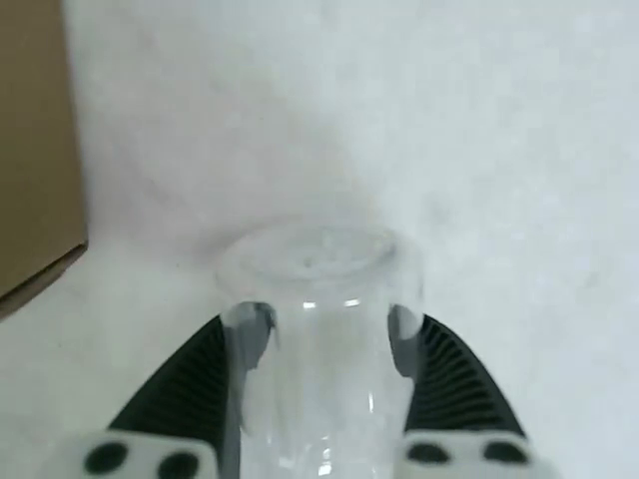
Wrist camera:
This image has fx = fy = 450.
pixel x=566, y=339 depth beyond pixel x=298, y=22 - 3.3 cm
closest to lens, pixel x=223, y=427 or pixel x=289, y=205 - Pixel x=223, y=427
measured depth of pixel x=24, y=94 - 10.1 cm
